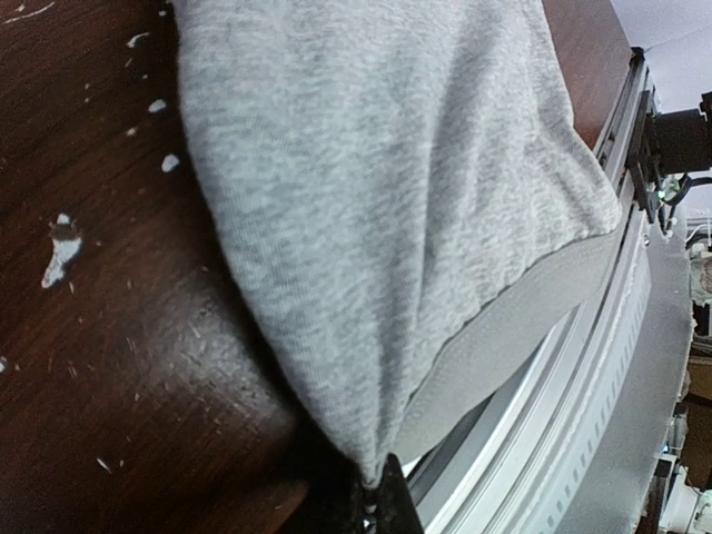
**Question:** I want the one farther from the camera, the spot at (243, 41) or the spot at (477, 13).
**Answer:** The spot at (477, 13)

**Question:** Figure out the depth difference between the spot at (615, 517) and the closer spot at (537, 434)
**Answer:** 13.1 cm

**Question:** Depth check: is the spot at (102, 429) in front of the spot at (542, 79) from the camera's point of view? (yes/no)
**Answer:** Yes

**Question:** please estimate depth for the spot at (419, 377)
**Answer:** 10.7 cm

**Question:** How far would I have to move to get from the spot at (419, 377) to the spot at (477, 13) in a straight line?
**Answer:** 13.2 cm

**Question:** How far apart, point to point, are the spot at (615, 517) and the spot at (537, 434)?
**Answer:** 29.6 cm

